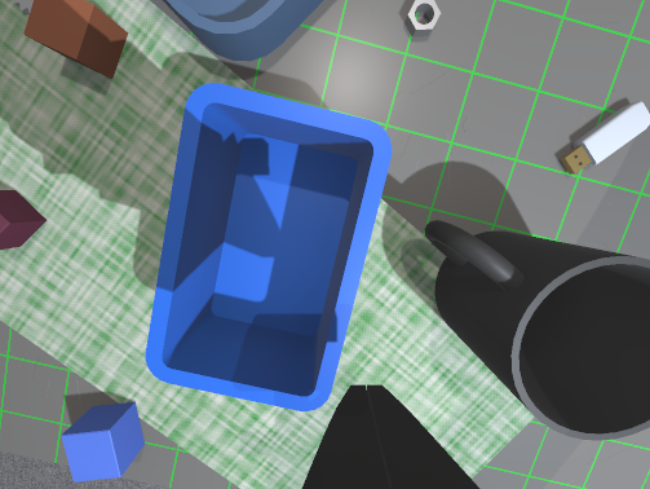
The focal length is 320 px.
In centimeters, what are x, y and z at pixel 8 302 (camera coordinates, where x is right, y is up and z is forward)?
(-21.0, -3.8, 21.1)

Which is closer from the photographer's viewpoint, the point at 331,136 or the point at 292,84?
the point at 331,136

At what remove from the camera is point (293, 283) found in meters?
0.206

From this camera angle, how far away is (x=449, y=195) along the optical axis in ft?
0.660

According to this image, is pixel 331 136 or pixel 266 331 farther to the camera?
pixel 266 331

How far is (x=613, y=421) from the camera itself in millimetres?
134

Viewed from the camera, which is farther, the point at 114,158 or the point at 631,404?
the point at 114,158

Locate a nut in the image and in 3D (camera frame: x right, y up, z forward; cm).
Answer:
(425, 8), at (5.8, 13.4, 18.1)

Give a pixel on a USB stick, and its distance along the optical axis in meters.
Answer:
(608, 137), 0.187 meters

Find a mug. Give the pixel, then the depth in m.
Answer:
[566, 336], 0.184 m

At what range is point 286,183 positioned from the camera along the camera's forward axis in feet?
0.645

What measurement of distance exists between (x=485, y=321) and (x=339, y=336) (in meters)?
0.067

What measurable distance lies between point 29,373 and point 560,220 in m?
0.370

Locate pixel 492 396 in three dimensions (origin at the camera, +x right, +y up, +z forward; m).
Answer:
(0.117, -0.106, 0.222)

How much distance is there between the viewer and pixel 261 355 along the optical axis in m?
0.175

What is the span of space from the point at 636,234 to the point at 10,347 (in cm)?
42.1

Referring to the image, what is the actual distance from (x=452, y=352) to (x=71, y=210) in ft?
0.873

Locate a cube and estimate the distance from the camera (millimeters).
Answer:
(13, 220), 182 millimeters

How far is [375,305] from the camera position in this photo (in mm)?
212

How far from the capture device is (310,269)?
205 millimetres

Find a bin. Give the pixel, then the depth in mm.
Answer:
(264, 246), 202 mm

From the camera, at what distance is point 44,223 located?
0.666ft

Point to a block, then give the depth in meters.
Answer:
(104, 441), 0.195 meters
